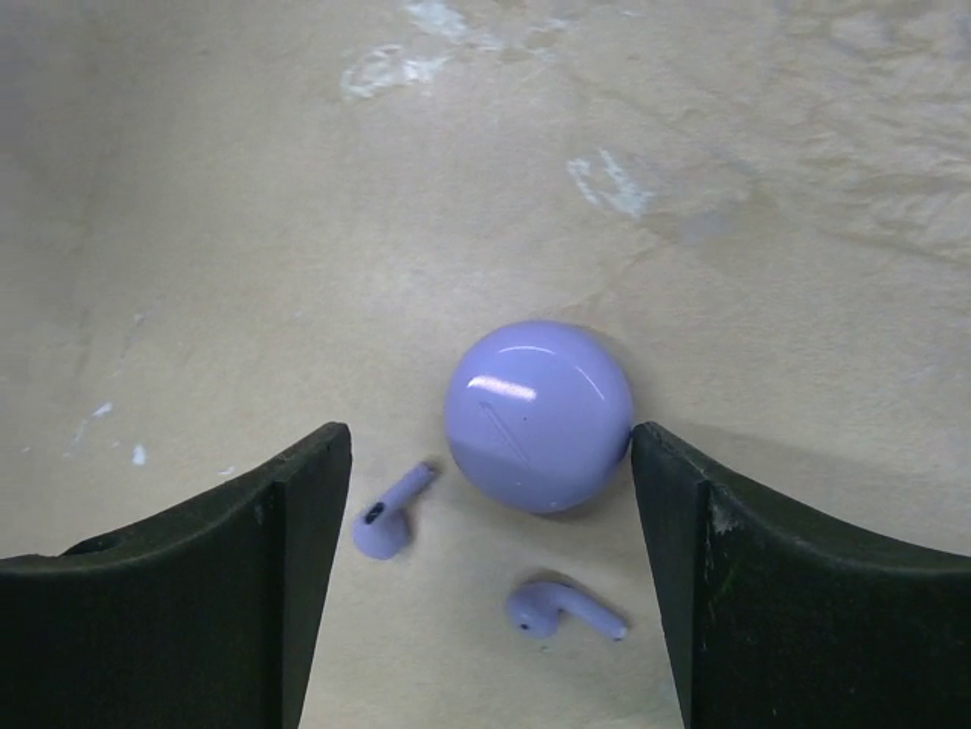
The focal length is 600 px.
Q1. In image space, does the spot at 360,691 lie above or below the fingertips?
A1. below

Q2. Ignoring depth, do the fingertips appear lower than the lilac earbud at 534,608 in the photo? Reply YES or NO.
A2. NO

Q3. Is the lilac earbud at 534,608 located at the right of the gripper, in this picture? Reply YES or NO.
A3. YES

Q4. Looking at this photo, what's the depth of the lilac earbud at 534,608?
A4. about 16.1 centimeters

